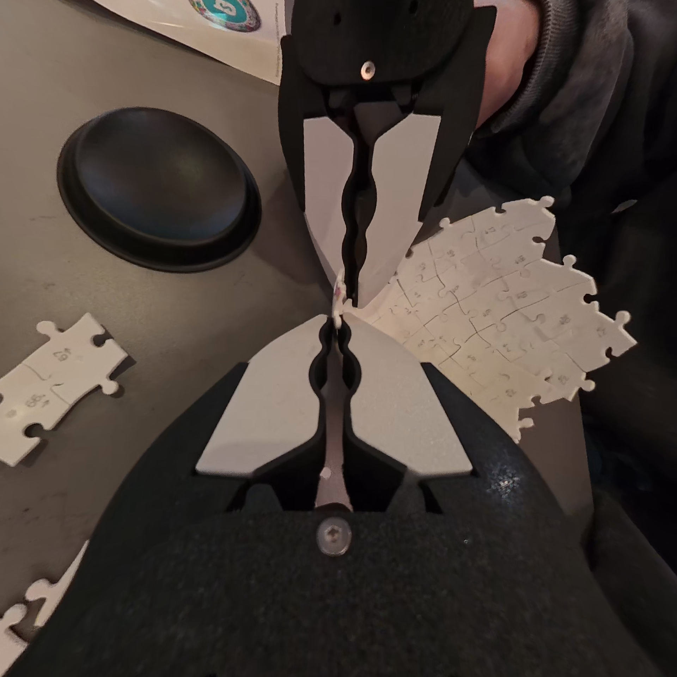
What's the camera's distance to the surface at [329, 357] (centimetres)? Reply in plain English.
The image puts the surface at [329, 357] at a depth of 17.2 cm.
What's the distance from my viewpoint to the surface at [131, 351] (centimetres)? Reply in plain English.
The depth of the surface at [131, 351] is 13.1 cm.
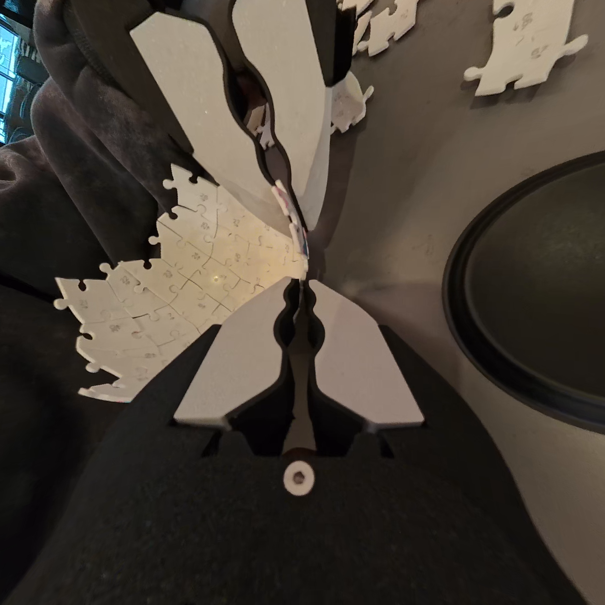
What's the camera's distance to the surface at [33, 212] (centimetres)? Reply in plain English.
The image puts the surface at [33, 212] at a depth of 28.6 cm.
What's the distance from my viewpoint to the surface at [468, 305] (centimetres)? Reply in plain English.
The depth of the surface at [468, 305] is 9.4 cm.
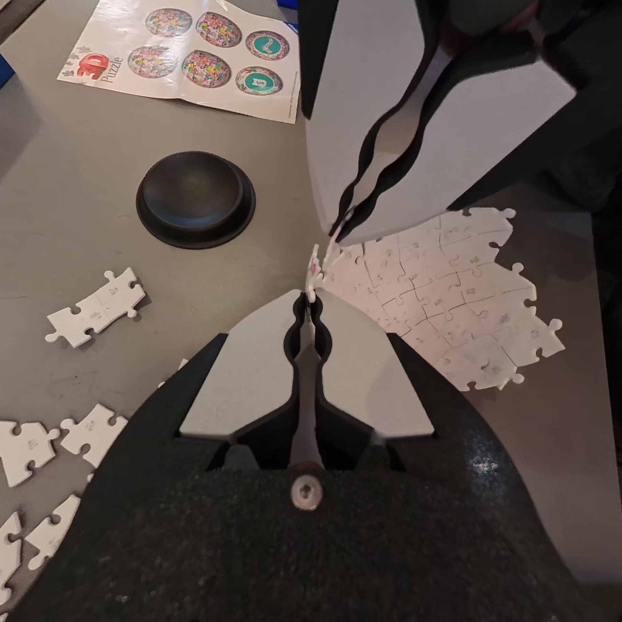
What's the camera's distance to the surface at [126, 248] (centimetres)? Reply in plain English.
The image puts the surface at [126, 248] at a depth of 19.4 cm.
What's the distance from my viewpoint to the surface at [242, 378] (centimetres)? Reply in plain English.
The depth of the surface at [242, 378] is 7.7 cm.
